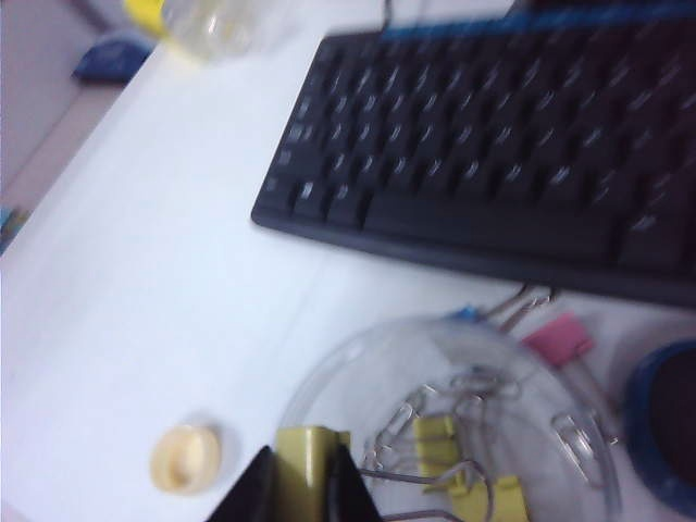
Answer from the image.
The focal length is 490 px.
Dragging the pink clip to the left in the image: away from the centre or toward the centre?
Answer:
toward the centre
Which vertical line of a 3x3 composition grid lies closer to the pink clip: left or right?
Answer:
right
